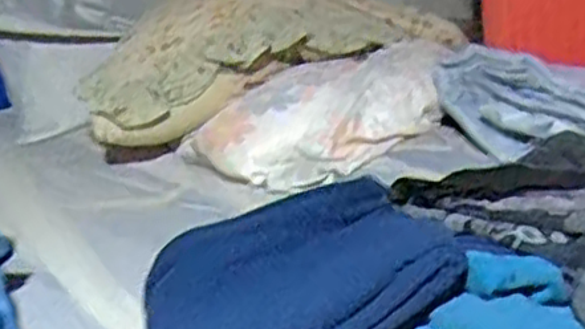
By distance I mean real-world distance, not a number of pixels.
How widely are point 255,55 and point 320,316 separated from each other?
0.488 meters

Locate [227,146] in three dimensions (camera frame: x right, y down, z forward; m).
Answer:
(-0.079, -0.022, 1.002)

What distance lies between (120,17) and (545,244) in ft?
3.084

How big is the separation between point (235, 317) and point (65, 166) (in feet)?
2.064

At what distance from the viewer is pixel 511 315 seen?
56.3cm

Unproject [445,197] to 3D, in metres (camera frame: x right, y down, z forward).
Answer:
(0.117, 0.025, 0.647)

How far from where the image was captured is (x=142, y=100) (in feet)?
3.325

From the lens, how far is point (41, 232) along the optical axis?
3.227ft

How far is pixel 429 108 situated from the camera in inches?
41.16

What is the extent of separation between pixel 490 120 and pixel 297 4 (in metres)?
0.315

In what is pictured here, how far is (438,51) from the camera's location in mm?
1115

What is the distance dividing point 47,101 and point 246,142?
439 mm

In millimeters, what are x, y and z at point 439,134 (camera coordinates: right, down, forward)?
(177, -36, 1011)

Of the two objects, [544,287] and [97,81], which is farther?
[97,81]

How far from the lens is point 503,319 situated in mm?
561

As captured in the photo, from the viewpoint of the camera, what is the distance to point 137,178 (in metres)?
1.087

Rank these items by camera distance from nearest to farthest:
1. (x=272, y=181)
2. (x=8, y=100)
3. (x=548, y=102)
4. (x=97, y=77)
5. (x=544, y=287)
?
(x=544, y=287) → (x=548, y=102) → (x=272, y=181) → (x=97, y=77) → (x=8, y=100)

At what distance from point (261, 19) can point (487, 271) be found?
589 millimetres

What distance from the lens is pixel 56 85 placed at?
4.201ft

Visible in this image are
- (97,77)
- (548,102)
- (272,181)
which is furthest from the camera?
(97,77)

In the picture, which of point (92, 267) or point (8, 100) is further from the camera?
point (8, 100)

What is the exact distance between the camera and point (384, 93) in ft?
3.394

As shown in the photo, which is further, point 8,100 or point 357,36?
point 8,100
